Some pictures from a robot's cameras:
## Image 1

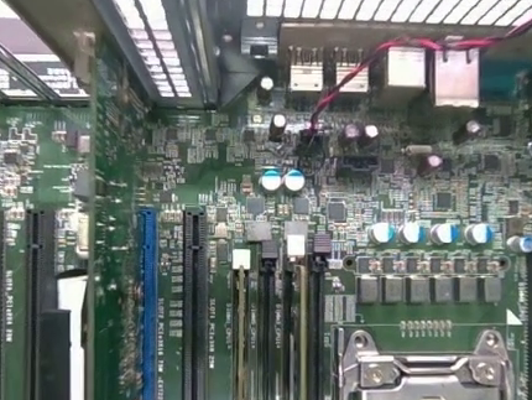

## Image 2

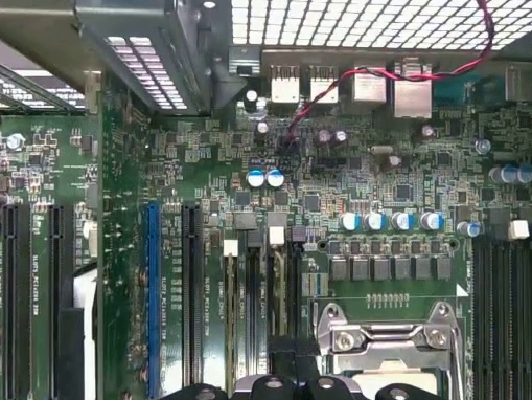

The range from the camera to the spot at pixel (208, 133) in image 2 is 20.1 centimetres.
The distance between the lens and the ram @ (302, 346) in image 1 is 19.5 centimetres.
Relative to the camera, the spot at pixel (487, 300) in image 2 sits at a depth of 20.5 centimetres.
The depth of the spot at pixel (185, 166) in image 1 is 20.4 centimetres.
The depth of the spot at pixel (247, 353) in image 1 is 19.4 centimetres.
